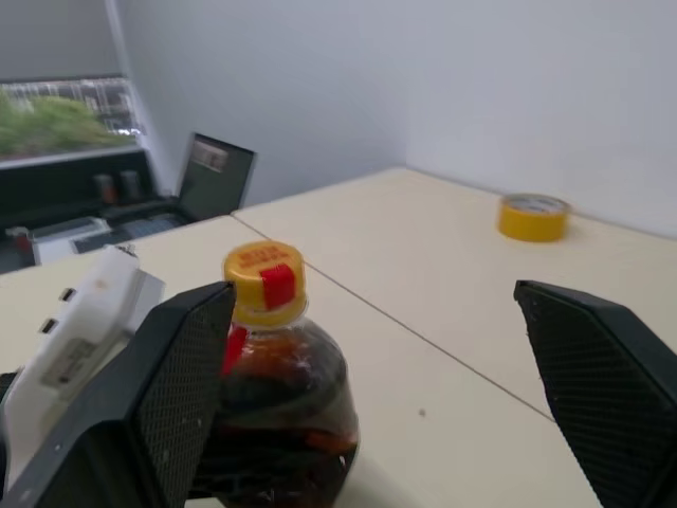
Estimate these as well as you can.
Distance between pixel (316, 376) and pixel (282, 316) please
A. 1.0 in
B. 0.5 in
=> A
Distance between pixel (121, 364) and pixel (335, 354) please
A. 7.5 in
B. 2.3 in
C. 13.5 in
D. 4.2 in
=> D
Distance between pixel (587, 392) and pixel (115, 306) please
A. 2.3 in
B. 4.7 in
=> B
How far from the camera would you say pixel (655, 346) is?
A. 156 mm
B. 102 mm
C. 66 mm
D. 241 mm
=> C
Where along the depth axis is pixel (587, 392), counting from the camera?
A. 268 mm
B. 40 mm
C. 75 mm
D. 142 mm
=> C
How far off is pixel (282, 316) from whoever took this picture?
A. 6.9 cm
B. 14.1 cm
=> B
